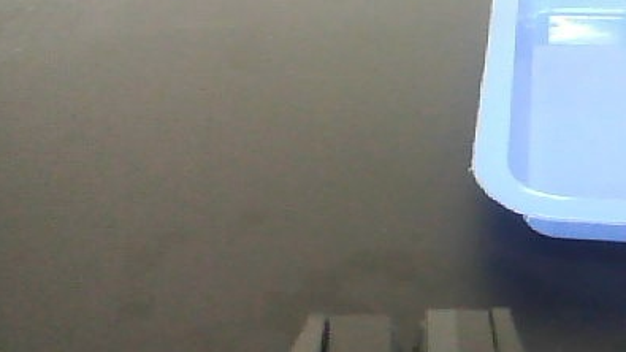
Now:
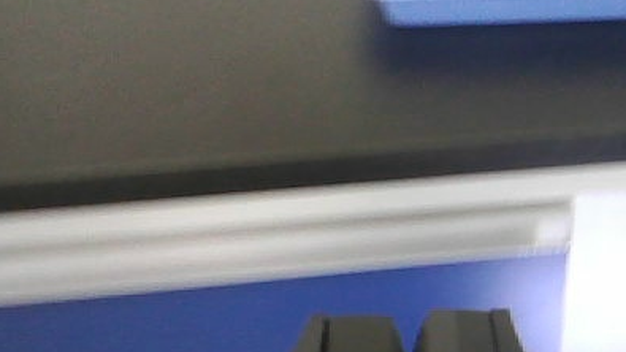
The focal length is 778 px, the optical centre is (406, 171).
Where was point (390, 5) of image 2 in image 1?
[535, 220]
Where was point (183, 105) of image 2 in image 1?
out of view
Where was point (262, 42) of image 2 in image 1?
[333, 250]
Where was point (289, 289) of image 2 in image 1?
out of view
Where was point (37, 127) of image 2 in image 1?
out of view
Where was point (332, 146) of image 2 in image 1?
out of view
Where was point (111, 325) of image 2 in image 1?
out of view
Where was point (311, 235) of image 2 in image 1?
out of view
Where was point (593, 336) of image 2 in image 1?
out of view
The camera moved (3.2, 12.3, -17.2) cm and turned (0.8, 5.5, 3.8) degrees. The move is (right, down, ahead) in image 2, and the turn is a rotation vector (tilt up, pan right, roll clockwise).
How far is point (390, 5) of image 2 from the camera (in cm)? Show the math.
Same point in image 1: (535, 220)
Lens distortion: small
Corrected for the turn = (535, 220) rotated by (-0.8, -5.5, -3.8) degrees = (463, 224)
Disparity in y = 224 - 5 = 219 px
Pixels from centre = 224 - 171 = 53 px
Depth = (focal length · move down - pixels from centre · move ahead) / disparity = (778 · 12.3 - 53 · (-17.2)) / 219 = (9569.4 - (-911.6)) / 219 = 10481 / 219 = 47.9 cm
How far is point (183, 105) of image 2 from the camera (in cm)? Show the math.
Same point in image 1: out of view, so can't triangulate
Depth ≈ 44.0 cm
